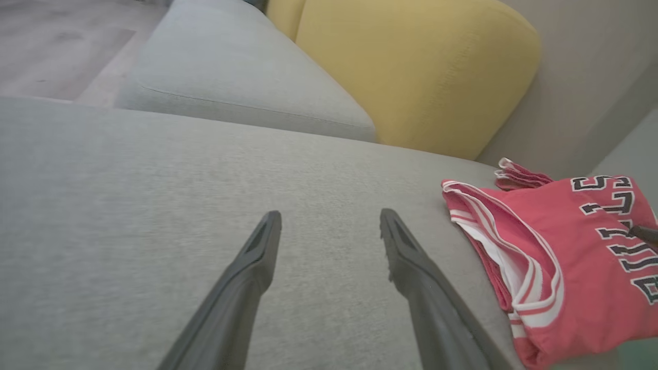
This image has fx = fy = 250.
Report the depth difference of point (495, 329) with respect to point (129, 224). Use a full sentence.
Answer:
From the camera, point (495, 329) is more distant than point (129, 224) by 3.2 cm.
Along the viewing direction, how far away is the yellow cushion at (410, 67)? Use a full sentence.
Answer:
The yellow cushion at (410, 67) sits 61.6 cm from the camera.
Compared with point (586, 68), is point (350, 50) closer to the camera?
Answer:
no
What's the depth to point (582, 130)? Use a full sentence.
Answer:
The depth of point (582, 130) is 56.6 cm.
Find the depth of point (224, 49). Use a full sentence.
Answer:
Seen from the camera, point (224, 49) lies at a depth of 60.6 cm.
